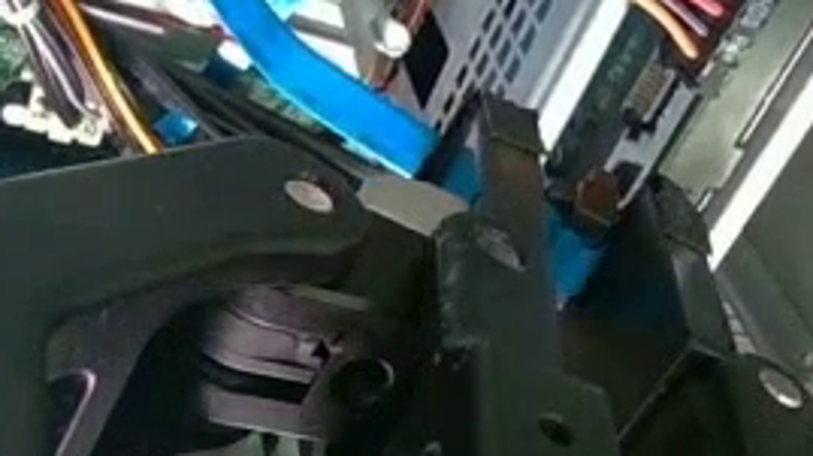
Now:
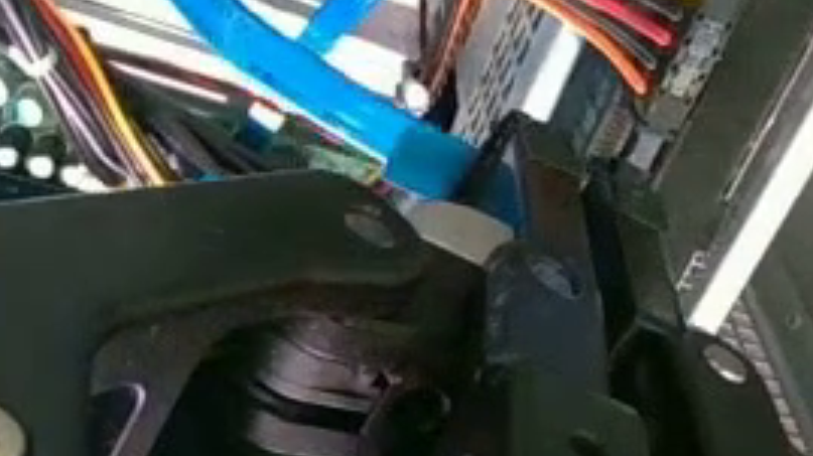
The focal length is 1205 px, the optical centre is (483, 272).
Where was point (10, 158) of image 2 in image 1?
out of view
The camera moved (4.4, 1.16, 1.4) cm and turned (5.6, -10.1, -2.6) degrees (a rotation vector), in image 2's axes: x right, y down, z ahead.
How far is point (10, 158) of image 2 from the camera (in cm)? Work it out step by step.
Same point in image 1: out of view, so can't triangulate
Estimated depth ≈ 31.1 cm
